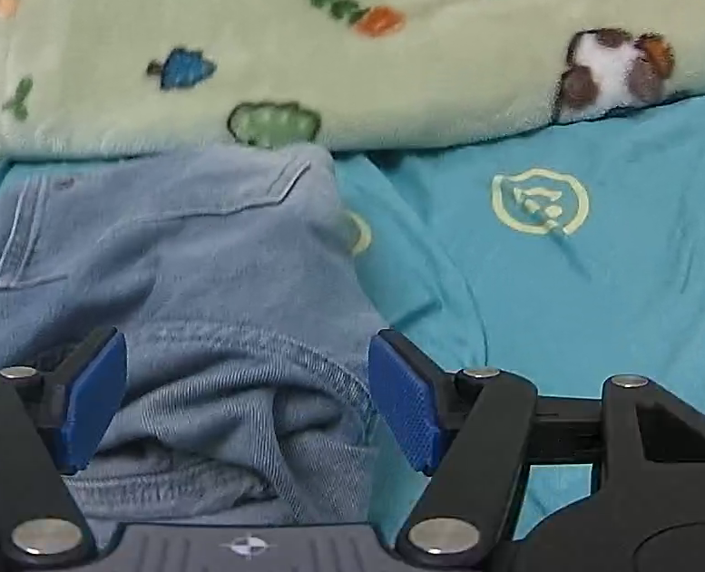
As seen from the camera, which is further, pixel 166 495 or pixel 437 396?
pixel 166 495

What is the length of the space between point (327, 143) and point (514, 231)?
0.546 ft

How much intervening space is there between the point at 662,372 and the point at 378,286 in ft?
0.568

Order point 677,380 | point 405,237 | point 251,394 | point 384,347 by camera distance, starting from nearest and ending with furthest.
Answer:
point 384,347 < point 251,394 < point 677,380 < point 405,237

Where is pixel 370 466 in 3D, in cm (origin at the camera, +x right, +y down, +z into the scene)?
(0.8, 6.7, 24.6)

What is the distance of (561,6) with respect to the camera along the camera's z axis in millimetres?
499

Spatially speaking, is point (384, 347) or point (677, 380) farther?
point (677, 380)

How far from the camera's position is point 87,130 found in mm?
536

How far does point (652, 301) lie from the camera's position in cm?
33.7

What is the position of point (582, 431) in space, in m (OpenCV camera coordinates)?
(0.033, 0.021, 0.092)

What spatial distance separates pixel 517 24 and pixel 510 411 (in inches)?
18.57

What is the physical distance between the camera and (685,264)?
0.348 meters

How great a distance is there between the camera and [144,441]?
0.237 m

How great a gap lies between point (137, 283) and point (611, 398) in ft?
0.690

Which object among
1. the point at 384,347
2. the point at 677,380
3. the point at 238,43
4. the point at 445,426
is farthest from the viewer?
the point at 238,43

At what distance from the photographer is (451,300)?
1.277ft

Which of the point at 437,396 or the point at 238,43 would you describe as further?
the point at 238,43

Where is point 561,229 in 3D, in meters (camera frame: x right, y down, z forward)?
(0.129, -0.031, 0.402)

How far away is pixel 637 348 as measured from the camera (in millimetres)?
318

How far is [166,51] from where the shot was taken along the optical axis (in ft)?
1.772

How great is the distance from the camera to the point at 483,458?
0.078m

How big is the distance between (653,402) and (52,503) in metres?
0.078

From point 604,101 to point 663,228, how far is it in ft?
0.456
